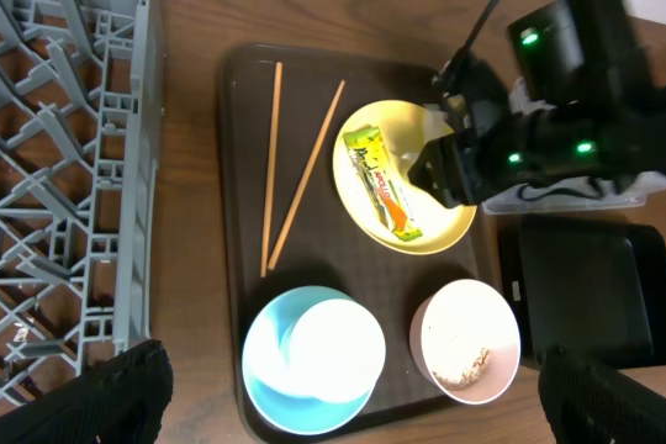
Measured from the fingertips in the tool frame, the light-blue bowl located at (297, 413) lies 1.8 in left, 9.0 in down and 6.5 in forward.
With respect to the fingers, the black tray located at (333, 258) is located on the left.
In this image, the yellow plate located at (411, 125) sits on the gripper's right.
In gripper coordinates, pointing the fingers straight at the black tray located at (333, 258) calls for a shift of 0.8 in left and 5.7 in down.
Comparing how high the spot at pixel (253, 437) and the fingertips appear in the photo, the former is lower.
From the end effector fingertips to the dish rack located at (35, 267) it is 10.8 in.
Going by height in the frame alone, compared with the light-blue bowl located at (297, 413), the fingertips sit higher.
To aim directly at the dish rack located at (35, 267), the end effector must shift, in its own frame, down.
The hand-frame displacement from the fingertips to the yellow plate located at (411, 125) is 2.8 in right, 1.5 in down and 16.8 in forward.
